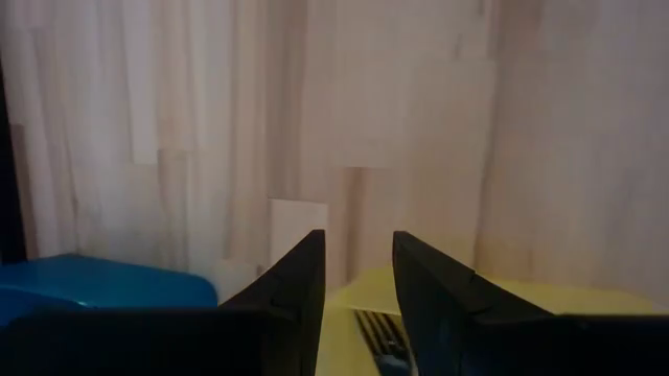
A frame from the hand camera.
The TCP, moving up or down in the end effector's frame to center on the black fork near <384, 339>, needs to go 4.4in down.
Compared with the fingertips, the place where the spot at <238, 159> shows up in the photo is higher.
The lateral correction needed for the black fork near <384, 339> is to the right.
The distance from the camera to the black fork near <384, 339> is 8.7in.
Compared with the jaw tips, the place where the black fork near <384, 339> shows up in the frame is lower.
